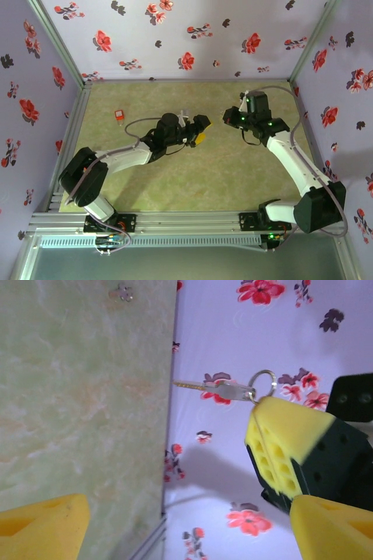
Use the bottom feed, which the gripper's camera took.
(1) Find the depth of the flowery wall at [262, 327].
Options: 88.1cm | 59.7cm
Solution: 59.7cm
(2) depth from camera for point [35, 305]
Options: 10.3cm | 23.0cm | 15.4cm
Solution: 23.0cm
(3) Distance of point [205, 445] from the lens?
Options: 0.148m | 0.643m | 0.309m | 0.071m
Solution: 0.643m
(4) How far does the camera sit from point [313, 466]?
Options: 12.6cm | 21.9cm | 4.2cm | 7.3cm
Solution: 12.6cm
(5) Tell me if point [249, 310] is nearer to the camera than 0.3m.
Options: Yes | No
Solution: No
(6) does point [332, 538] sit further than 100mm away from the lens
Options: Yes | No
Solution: No
